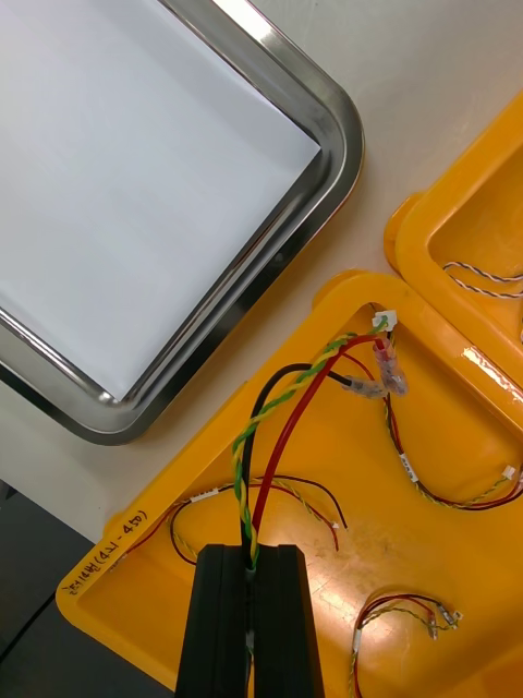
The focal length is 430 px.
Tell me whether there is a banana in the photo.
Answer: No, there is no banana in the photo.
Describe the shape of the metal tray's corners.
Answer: The metal tray's corners are rounded.
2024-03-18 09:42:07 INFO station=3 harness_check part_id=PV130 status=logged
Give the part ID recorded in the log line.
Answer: PV130
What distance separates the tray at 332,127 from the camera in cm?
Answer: 22.1 cm
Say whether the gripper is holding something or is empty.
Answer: The gripper is holding a bundle of wires.
